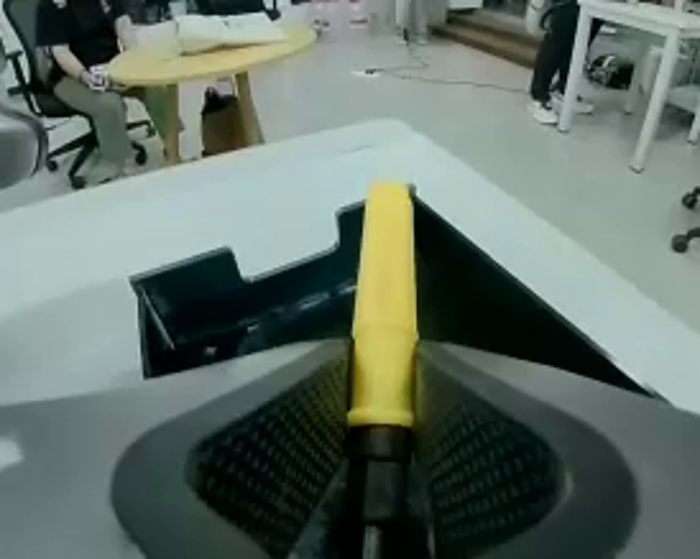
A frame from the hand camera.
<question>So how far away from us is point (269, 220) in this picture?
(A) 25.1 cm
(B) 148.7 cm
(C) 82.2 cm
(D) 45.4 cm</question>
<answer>(A) 25.1 cm</answer>
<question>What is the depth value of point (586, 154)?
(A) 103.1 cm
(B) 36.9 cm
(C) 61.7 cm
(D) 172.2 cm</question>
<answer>(D) 172.2 cm</answer>
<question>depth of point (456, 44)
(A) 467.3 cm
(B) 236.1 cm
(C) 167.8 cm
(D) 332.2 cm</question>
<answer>(D) 332.2 cm</answer>
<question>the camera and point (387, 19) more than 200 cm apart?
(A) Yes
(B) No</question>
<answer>(A) Yes</answer>
